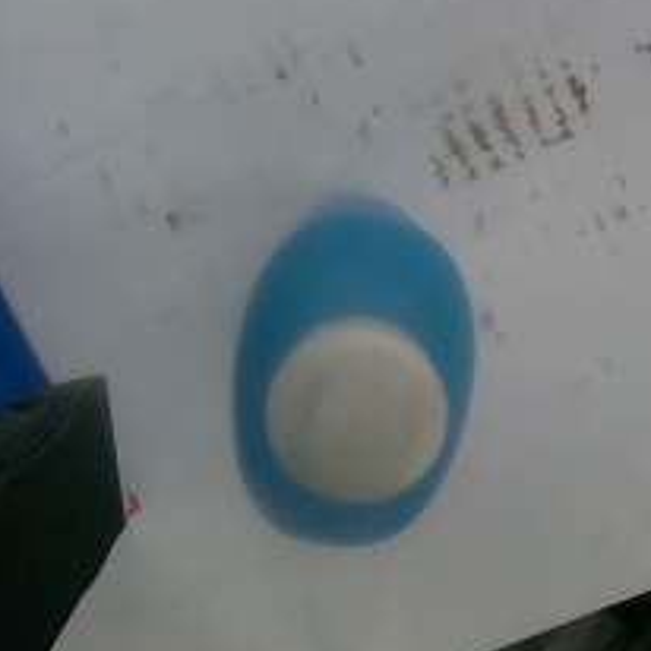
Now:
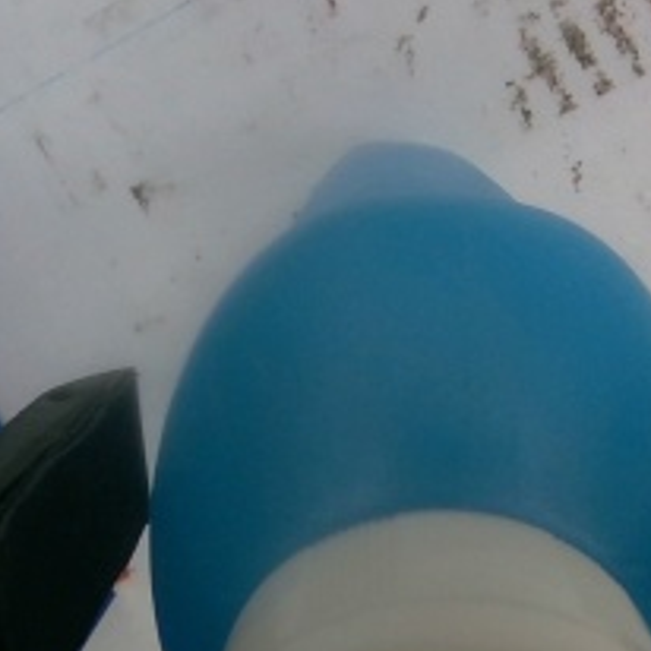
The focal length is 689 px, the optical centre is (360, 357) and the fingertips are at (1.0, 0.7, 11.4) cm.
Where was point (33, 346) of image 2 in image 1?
[84, 325]
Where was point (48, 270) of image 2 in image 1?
[100, 271]
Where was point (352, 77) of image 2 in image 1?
[327, 148]
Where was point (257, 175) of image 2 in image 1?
[257, 211]
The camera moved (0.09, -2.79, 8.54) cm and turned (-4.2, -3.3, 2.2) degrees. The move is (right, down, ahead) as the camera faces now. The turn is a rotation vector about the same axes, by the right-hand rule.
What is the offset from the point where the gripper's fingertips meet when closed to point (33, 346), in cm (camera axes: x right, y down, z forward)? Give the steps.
Match in image 1: (84, 325)
Lens distortion: small
Corrected for the turn = (84, 325) rotated by (4.2, 3.3, -2.2) degrees = (126, 285)
Shift in x = 126 - 33 = 93 px
Pixels from centre = 126 - 360 = -234 px
Depth = (focal length × move right - pixels from centre × move ahead) / shift = (689 × 0.09 - (-234) × 8.54) / 93 = (62.01 - (-1998.36)) / 93 = 2060.37 / 93 = 22.2 cm
Right of the camera = (x - centre x) × depth / focal length = (33 - 360) × 22.2 / 689 = -10.5 cm
Down from the camera = (y - centre y) × depth / focal length = (346 - 357) × 22.2 / 689 = -0.4 cm
From the fingertips = (right, down, depth) - fingertips = (-10.5, -0.4, 22.2) - (1.0, 0.7, 11.4) = (-11.5, -1.1, 10.8) cm
Between the fingers? no
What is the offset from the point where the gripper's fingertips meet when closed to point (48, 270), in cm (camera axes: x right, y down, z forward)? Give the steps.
Match in image 1: (100, 271)
Lens distortion: small
Corrected for the turn = (100, 271) rotated by (4.2, 3.3, -2.2) degrees = (138, 231)
Shift in x = 138 - 48 = 90 px
Pixels from centre = 138 - 360 = -222 px
Depth = (focal length × move right - pixels from centre × move ahead) / shift = (689 × 0.09 - (-222) × 8.54) / 90 = (62.01 - (-1895.88)) / 90 = 1957.89 / 90 = 21.8 cm
Right of the camera = (x - centre x) × depth / focal length = (48 - 360) × 21.8 / 689 = -9.9 cm
Down from the camera = (y - centre y) × depth / focal length = (270 - 357) × 21.8 / 689 = -2.8 cm
From the fingertips = (right, down, depth) - fingertips = (-9.9, -2.8, 21.8) - (1.0, 0.7, 11.4) = (-10.9, -3.5, 10.4) cm
Between the fingers? no
